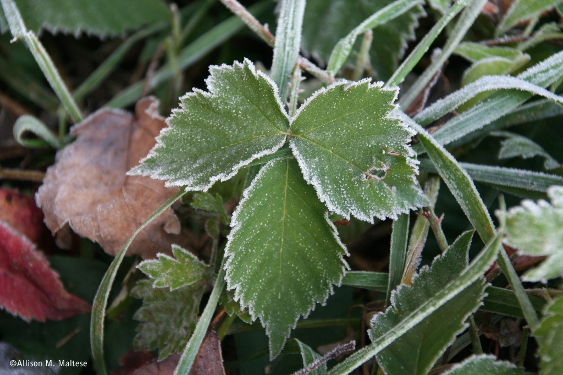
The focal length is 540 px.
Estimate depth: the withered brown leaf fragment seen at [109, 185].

Estimated at 19.0 cm.

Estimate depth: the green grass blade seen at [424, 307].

Estimated at 14.8 cm.

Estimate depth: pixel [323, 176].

Estimated at 15.5 cm.

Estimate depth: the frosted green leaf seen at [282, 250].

Estimated at 15.9 cm.

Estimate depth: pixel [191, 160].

Estimated at 15.6 cm.

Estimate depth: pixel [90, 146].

Estimated at 20.1 cm.

